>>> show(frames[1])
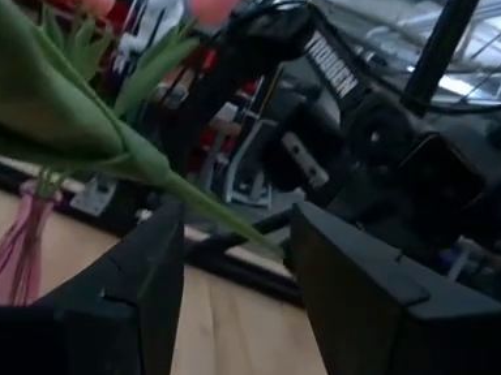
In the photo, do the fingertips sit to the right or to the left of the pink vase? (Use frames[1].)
right
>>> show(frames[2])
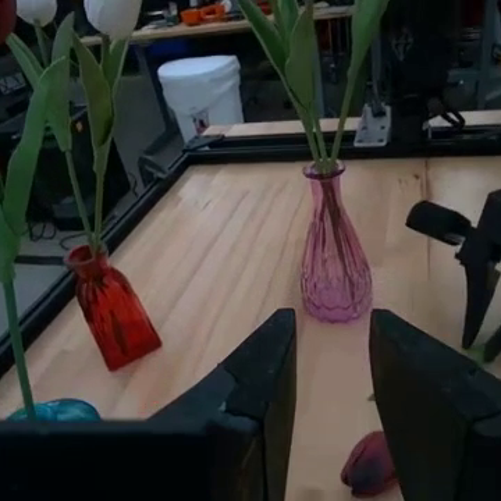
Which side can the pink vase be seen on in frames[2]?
right
